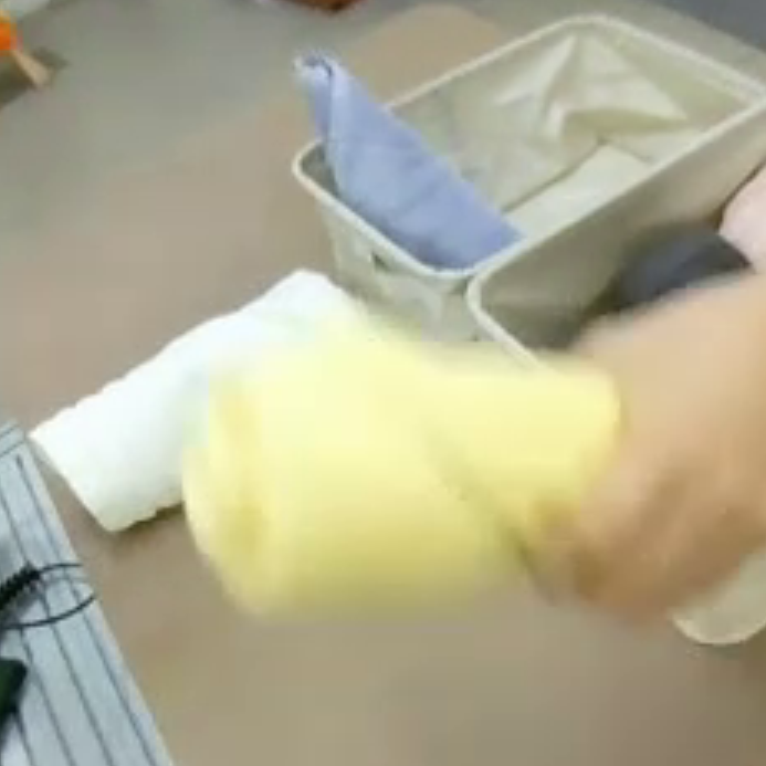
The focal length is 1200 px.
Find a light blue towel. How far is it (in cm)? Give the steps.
Pixel: (392, 180)
Edges: (354, 207), (419, 136)
Span in the image = √((419 − 354)² + (207 − 136)²) = 96 px
Real span ≈ 6.5 cm
Distance = focal length × real span ÷ span in the image = 1200 × 6.5 ÷ 96 = 81.2 cm
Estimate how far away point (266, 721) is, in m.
0.70
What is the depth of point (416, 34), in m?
1.19
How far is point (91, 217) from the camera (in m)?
1.15
